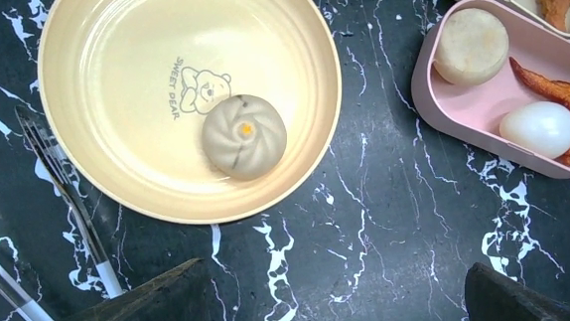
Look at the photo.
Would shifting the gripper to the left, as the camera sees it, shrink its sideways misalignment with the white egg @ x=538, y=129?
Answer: No
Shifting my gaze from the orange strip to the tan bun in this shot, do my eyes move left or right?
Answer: Left
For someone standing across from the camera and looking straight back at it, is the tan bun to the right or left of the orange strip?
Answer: Right
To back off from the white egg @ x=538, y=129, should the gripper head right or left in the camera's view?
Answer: Left
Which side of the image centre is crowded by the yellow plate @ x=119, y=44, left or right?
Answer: Left
